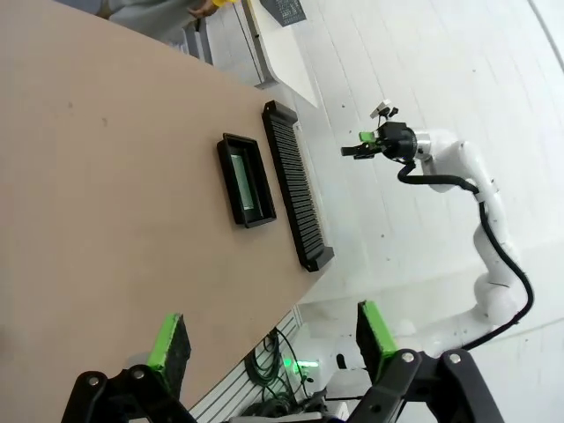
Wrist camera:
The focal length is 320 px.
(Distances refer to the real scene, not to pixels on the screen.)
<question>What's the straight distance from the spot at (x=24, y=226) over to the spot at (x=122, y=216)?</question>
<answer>Approx. 0.14 m.</answer>
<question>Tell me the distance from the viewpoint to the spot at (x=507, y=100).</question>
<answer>Approx. 1.52 m.</answer>
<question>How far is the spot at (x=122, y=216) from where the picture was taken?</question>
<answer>Approx. 0.37 m.</answer>
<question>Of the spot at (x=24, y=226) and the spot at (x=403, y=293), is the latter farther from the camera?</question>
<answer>Yes.</answer>
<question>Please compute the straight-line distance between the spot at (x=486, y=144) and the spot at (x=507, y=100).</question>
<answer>Approx. 0.34 m.</answer>
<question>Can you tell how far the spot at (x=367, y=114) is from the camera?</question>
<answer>Approx. 1.90 m.</answer>
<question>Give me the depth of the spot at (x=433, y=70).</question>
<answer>Approx. 1.69 m.</answer>
